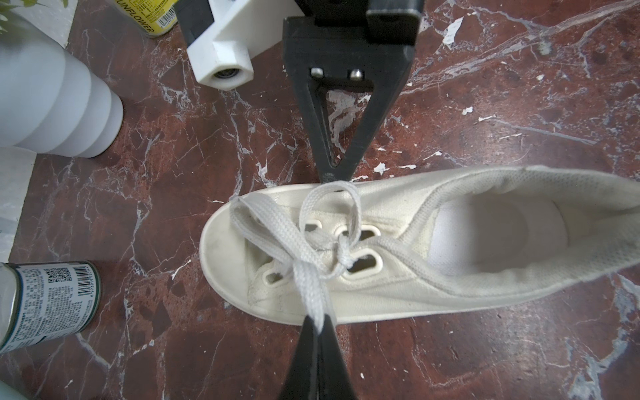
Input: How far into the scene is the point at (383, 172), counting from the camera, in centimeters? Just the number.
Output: 19.3
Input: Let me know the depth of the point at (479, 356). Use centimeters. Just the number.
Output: 15.2
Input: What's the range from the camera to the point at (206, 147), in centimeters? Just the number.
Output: 24.9
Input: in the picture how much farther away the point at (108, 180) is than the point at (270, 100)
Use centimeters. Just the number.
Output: 4.2
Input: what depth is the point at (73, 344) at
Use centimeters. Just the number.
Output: 24.5
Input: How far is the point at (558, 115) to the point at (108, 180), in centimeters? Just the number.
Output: 45.7
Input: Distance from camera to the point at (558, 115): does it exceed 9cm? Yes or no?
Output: yes
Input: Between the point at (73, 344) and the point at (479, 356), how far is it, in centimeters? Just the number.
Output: 39.1
